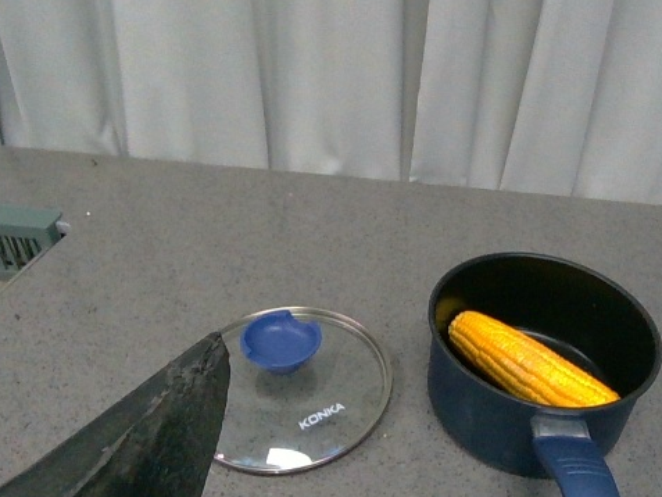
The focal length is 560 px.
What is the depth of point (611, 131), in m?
0.704
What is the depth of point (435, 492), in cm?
37.4
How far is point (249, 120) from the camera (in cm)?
72.8
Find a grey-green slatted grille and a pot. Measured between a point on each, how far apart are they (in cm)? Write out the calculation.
Grey-green slatted grille: pixel (3, 236), depth ≈ 63.1 cm
Pot: pixel (554, 299), depth ≈ 48.0 cm
Offset across the image ≈ 59.4 cm
Depth offset = 63.1 - 48.0 = 15.1 cm
Straight-line distance = sqrt(offset across the image^2 + depth offset^2) = sqrt(59.4^2 + 15.1^2) = 61.3 cm
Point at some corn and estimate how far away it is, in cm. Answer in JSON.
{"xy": [530, 371], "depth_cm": 38.8}
